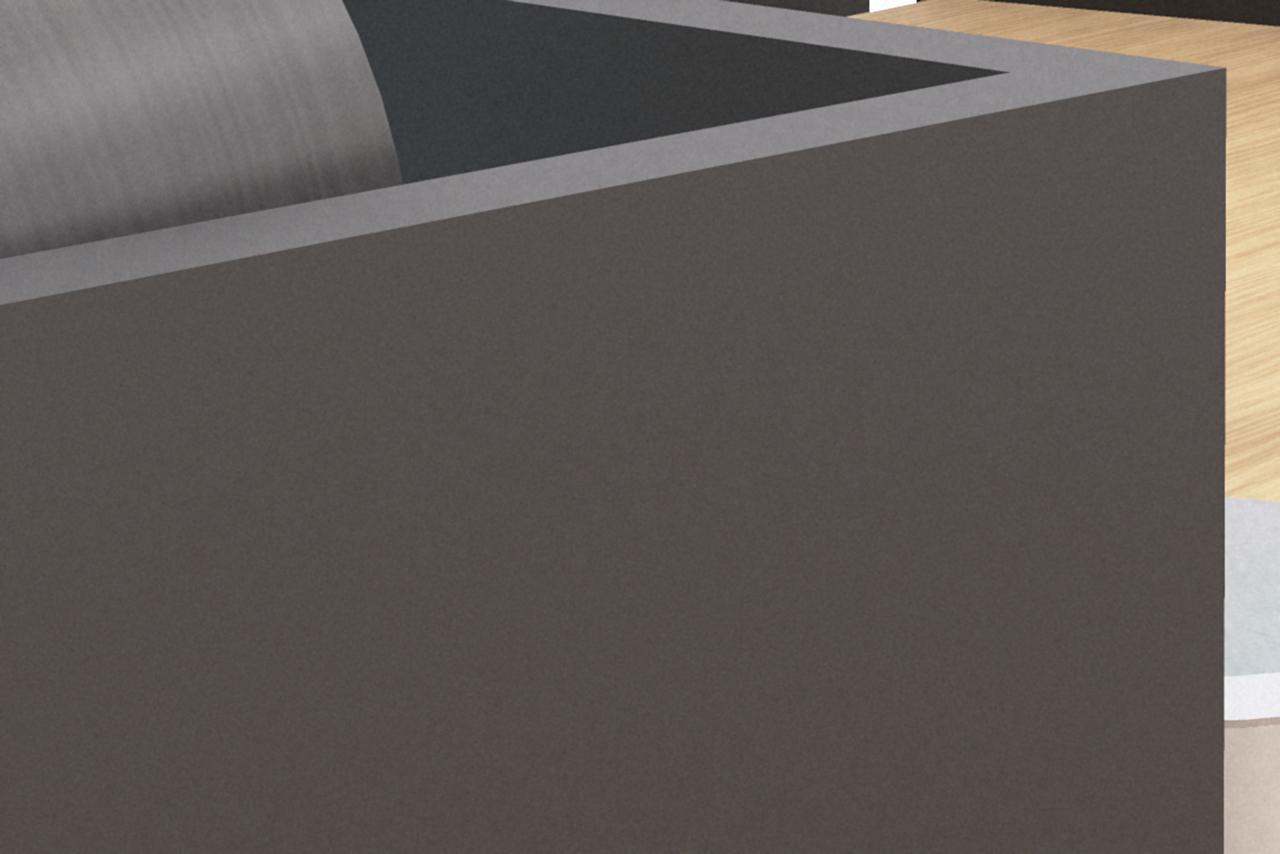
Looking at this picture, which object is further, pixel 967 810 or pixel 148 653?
pixel 967 810

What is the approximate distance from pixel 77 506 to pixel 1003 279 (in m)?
0.093

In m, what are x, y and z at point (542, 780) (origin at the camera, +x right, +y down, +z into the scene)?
(-0.008, 0.029, 0.282)

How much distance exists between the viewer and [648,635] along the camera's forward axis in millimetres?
286

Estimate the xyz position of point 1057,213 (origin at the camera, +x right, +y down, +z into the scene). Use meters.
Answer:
(0.037, -0.019, 0.308)

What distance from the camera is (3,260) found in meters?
0.258

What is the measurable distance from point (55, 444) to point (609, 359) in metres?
0.050

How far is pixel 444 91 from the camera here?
1.291 ft

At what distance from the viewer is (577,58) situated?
1.222 feet

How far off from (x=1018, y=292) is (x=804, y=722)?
0.043 metres

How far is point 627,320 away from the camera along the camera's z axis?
27.9cm

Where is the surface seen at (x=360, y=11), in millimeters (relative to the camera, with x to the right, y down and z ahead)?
(-33, -49, 404)

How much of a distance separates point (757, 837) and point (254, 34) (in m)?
0.082

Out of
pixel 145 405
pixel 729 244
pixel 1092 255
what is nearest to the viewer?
pixel 145 405

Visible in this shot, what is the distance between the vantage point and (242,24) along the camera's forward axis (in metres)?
0.299

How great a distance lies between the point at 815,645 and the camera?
29.9 centimetres

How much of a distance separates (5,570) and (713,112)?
12.8 cm

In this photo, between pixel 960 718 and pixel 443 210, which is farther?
pixel 960 718

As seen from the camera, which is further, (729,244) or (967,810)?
(967,810)

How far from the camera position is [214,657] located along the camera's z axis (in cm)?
26.0

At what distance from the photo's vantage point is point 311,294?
25.9 centimetres

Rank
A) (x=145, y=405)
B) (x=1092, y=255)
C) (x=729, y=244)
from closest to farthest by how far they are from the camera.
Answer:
1. (x=145, y=405)
2. (x=729, y=244)
3. (x=1092, y=255)

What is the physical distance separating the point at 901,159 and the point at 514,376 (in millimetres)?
43
